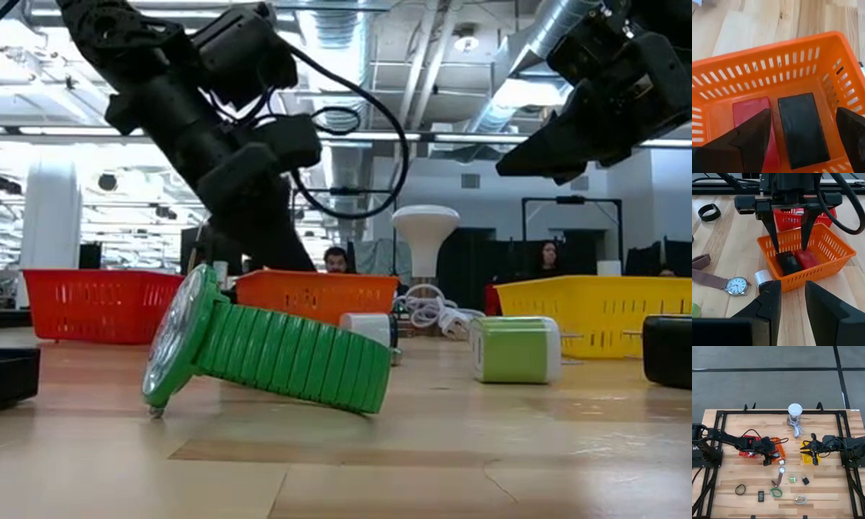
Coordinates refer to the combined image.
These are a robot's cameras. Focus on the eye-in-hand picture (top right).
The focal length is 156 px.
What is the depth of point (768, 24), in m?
0.202
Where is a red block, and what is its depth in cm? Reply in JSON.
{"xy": [750, 108], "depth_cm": 14.3}
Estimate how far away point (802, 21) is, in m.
0.204
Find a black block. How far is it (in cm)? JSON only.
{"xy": [802, 129], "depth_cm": 13.5}
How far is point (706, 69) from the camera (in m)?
0.121
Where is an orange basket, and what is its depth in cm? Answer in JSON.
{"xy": [694, 76], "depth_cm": 12.4}
